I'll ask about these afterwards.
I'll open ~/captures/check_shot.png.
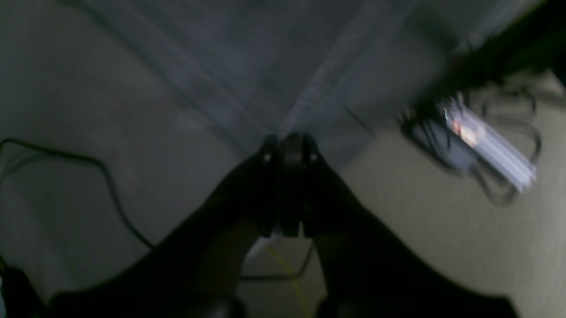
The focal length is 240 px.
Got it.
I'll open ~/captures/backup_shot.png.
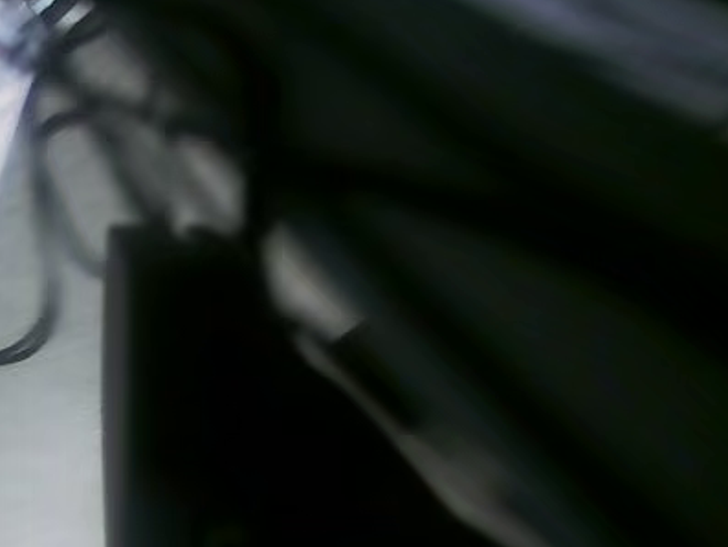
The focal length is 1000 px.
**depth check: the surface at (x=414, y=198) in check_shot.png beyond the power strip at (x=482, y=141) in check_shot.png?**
Yes

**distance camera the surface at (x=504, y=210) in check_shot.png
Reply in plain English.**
The depth of the surface at (x=504, y=210) in check_shot.png is 73.9 centimeters.

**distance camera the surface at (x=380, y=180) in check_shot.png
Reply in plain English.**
Looking through the camera, the surface at (x=380, y=180) in check_shot.png is about 83.5 centimeters away.

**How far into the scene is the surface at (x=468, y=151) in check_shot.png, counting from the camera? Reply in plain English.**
The camera sees the surface at (x=468, y=151) in check_shot.png at a depth of 70.4 centimeters.

